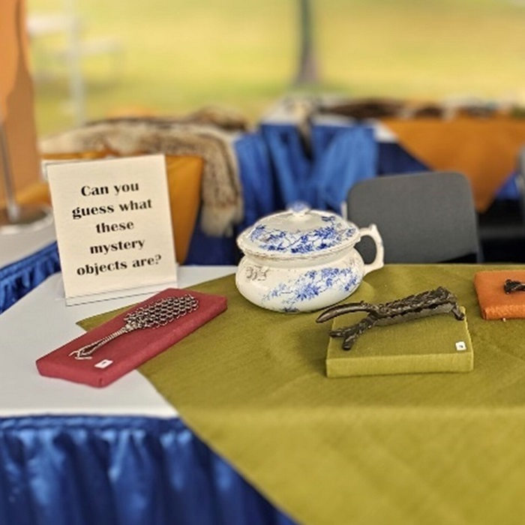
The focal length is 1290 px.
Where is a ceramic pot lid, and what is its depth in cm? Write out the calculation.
Location: (298, 235)
Edge pixels: (237, 239), (358, 230)
Span in the image = sqrt((358 - 237)^2 + (239 - 230)^2) = 121 px
True span: about 21.0 cm
Depth = focal length * true span / span in the image = 1290 * 21.0 / 121 = 223.9 cm
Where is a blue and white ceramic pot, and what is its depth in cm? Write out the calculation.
Location: (303, 259)
Edge pixels: (237, 270), (382, 247)
Span in the image = sqrt((382 - 237)^2 + (270 - 247)^2) = 147 px
True span: about 25.3 cm
Depth = focal length * true span / span in the image = 1290 * 25.3 / 147 = 222.0 cm
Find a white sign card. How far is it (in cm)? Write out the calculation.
Location: (113, 227)
Edge pixels: (106, 160), (119, 296)
Span in the image = sqrt((119 - 106)^2 + (296 - 160)^2) = 137 px
True span: about 25.6 cm
Depth = focal length * true span / span in the image = 1290 * 25.6 / 137 = 241.1 cm
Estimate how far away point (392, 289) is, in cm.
232.7
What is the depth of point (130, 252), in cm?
241.7
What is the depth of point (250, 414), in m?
1.936
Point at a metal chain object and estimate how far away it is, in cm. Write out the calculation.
Location: (144, 320)
Edge pixels: (70, 355), (195, 298)
Span in the image = sqrt((195 - 70)^2 + (355 - 298)^2) = 137 px
True span: about 23.7 cm
Depth = focal length * true span / span in the image = 1290 * 23.7 / 137 = 223.2 cm
